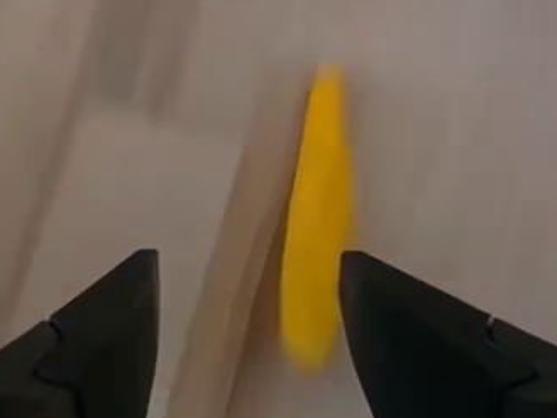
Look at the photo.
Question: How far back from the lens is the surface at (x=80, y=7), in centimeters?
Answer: 13.7

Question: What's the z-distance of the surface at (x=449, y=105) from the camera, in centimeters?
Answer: 15.0

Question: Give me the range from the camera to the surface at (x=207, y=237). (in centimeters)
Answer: 14.0

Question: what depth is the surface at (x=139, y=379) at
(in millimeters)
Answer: 86

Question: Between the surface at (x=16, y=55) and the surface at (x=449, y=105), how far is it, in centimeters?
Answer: 11.5

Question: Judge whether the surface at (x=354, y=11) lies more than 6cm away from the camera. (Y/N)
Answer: Y

